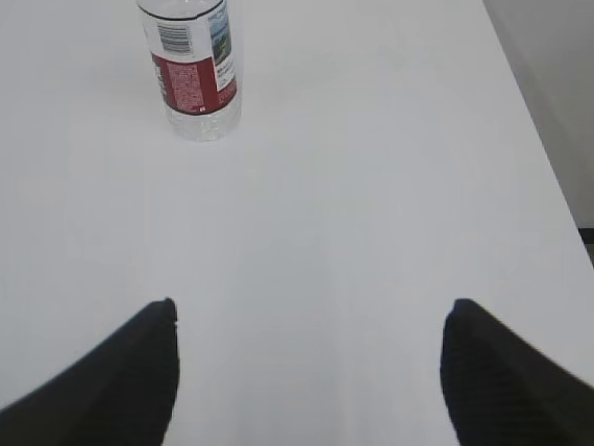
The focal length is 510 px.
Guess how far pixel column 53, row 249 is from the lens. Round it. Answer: 38 cm
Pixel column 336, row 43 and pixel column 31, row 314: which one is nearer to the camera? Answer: pixel column 31, row 314
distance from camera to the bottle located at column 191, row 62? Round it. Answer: 37 cm
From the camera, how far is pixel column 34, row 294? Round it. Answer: 36 cm
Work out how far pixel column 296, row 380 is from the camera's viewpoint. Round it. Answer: 33 cm
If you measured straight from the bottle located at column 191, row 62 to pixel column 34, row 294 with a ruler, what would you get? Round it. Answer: 20 cm
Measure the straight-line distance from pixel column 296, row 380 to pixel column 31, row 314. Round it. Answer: 18 cm
